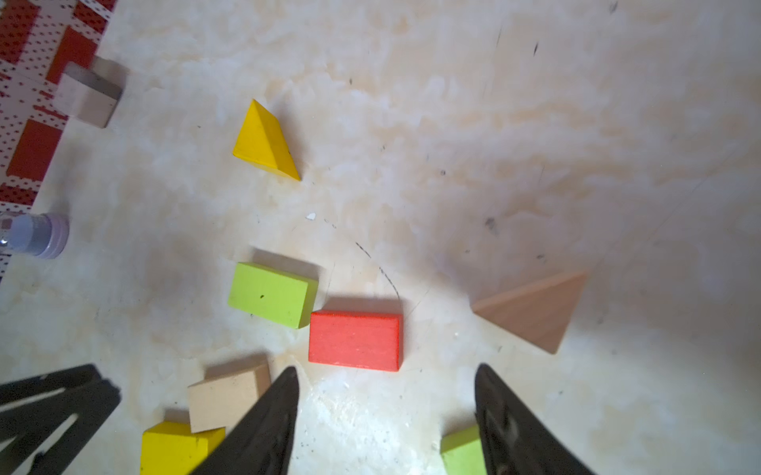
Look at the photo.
1. How far laterally do the gripper fingers have to travel to be aligned with the lime green block at (273, 294)? Give it in inches.
The left-right offset of the lime green block at (273, 294) with respect to the end effector is 2.9 in left.
2. how far should the hand go to the side and up or down to be in front of the tan triangle
Give it in inches.
The planar move that aligns the end effector with the tan triangle is 2.8 in right and 0.0 in up.
3. Is the red block at (352, 339) on the gripper's right or left side?
Horizontally, the red block at (352, 339) is offset from the gripper to the left.
